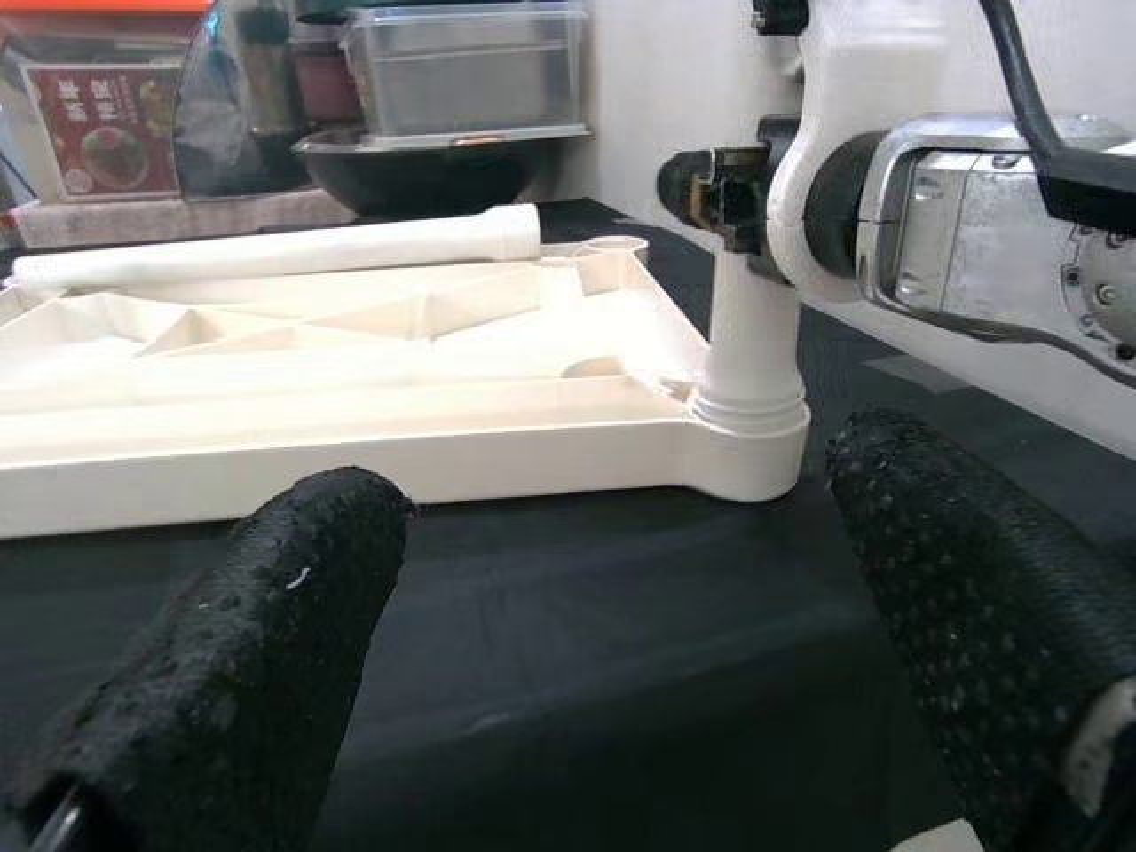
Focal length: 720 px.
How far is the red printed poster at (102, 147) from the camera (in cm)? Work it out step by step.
True size ≈ 18.2 cm
Opposite edges: (102, 66), (102, 197)
Apparent size = 197 − 66 = 131 px
Depth = focal length × true size / apparent size = 720 × 18.2 / 131 = 100.0 cm
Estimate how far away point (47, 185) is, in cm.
106.2
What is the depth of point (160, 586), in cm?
27.5
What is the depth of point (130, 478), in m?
0.301
